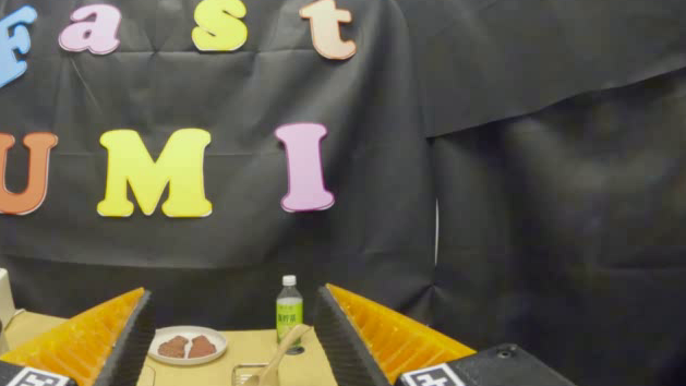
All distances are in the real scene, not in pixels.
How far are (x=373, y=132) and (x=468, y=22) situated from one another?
21.25 inches

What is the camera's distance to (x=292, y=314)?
784mm

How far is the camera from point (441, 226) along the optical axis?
1.179 metres

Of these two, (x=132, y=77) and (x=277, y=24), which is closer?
(x=132, y=77)

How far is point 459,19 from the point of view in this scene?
987mm

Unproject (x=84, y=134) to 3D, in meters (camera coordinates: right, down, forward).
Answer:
(-0.791, -0.197, 0.856)

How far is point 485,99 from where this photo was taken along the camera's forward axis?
95.8 centimetres

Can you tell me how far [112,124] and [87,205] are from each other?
1.011ft

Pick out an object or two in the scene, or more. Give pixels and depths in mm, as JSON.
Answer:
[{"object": "wooden spoon", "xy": [279, 353], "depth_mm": 540}, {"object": "plate", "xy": [188, 346], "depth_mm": 731}]

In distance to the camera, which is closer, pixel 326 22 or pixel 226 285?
pixel 226 285

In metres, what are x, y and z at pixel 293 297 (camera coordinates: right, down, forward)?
(-0.102, 0.281, 0.799)

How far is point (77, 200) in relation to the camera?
0.841 m

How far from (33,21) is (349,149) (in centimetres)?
131.6

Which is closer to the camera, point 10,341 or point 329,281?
point 10,341

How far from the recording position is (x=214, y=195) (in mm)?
1015

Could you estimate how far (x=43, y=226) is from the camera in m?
0.783

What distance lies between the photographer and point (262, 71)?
1102mm

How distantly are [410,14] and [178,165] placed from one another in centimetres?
107.7
